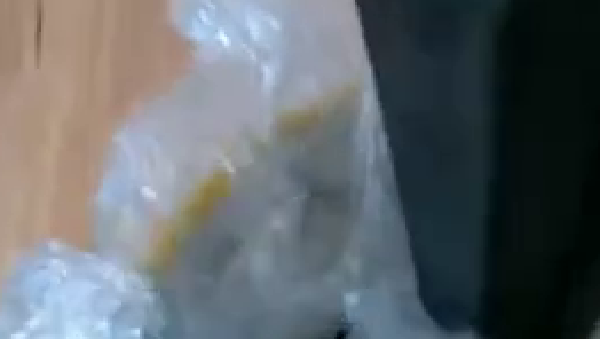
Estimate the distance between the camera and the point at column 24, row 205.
Around 19 centimeters.
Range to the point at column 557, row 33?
Around 5 centimeters.
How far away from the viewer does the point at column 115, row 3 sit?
Around 20 centimeters.
